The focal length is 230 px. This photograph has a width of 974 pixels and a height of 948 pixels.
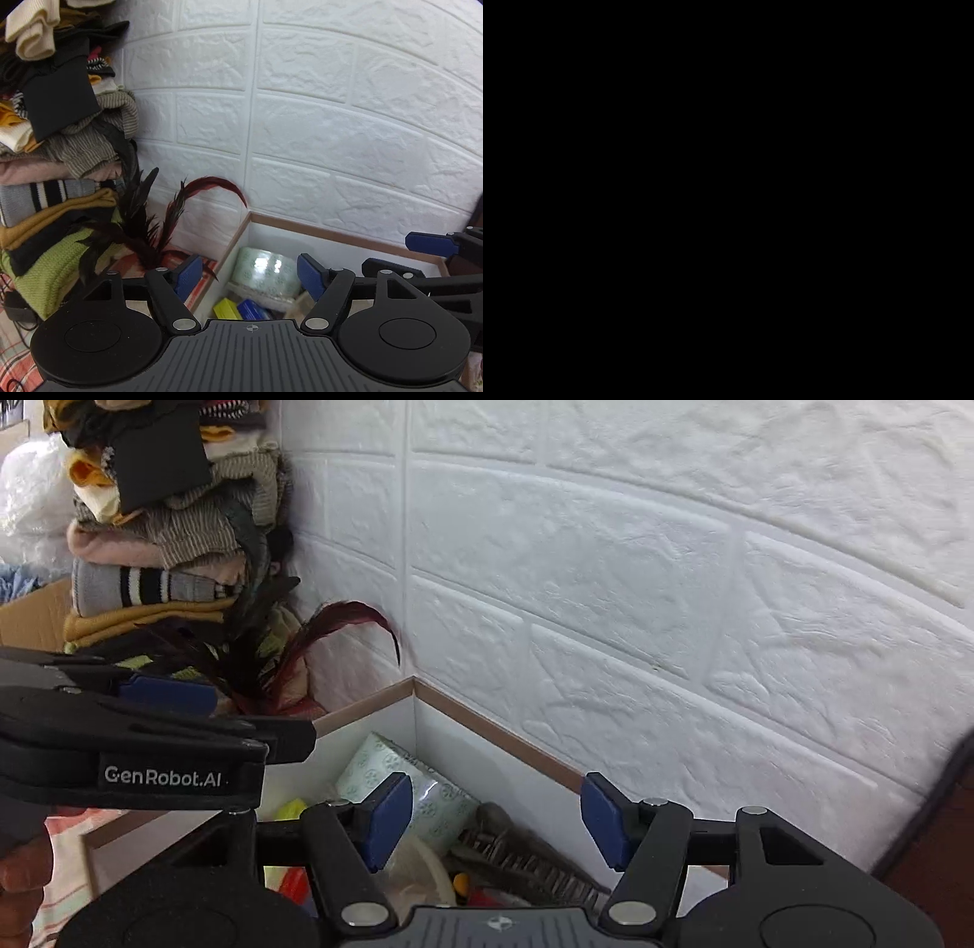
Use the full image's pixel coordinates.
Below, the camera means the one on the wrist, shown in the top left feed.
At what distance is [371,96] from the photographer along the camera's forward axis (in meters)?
0.183

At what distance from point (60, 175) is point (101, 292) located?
0.226 m

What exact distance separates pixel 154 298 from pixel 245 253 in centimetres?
20.5

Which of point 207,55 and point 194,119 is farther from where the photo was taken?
point 194,119

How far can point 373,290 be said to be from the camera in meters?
0.081

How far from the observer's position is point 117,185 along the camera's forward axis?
25.5 centimetres

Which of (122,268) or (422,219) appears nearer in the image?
(422,219)

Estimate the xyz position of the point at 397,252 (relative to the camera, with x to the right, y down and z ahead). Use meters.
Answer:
(0.202, 0.066, 0.255)

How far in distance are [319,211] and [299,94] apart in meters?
0.142

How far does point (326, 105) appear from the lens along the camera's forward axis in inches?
8.06

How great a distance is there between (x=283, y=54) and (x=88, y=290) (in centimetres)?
24.3

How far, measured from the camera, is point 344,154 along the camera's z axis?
0.736 ft

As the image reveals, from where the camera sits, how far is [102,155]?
0.220 meters

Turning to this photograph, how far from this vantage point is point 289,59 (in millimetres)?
191

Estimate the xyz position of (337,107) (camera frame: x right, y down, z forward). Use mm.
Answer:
(88, -99, 202)

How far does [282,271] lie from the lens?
24.8cm

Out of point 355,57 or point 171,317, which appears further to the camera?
point 355,57
